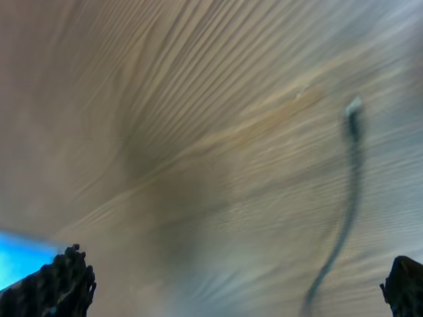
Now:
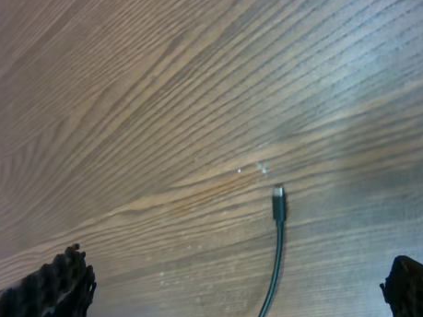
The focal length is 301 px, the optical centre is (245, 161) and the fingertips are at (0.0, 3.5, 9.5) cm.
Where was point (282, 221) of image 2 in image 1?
[356, 138]
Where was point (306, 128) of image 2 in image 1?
[368, 34]
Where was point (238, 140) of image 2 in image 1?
[293, 59]
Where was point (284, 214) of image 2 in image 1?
[355, 131]
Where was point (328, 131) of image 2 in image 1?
[392, 34]
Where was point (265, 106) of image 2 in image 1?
[320, 13]
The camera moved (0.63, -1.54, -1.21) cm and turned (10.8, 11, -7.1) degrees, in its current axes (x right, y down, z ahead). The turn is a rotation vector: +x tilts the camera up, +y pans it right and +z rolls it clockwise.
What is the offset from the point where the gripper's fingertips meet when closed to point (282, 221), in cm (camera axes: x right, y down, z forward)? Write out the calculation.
In image 1: (356, 138)
Lens distortion: small
With the camera's turn undone = (356, 138) rotated by (-10.8, -11, 7.1) degrees = (293, 205)
Shift in y = 205 - 221 = -16 px
Pixels from centre = 205 - 161 = 44 px
Depth = (focal length * move down - pixels from centre * move ahead) / shift = (301 * (-1.54) - 44 * (-1.21)) / (-16) = (-463.54 - (-53.24)) / (-16) = -410.3 / (-16) = 25.6 cm
Right of the camera = (x - centre x) * depth / focal length = (282 - 245) * 25.6 / 301 = 3.1 cm
Down from the camera = (y - centre y) * depth / focal length = (221 - 161) * 25.6 / 301 = 5.1 cm
From the fingertips = (right, down, depth) - fingertips = (3.1, 5.1, 25.6) - (0.0, 3.5, 9.5) = (3.1, 1.6, 16.1) cm
Between the fingers? no
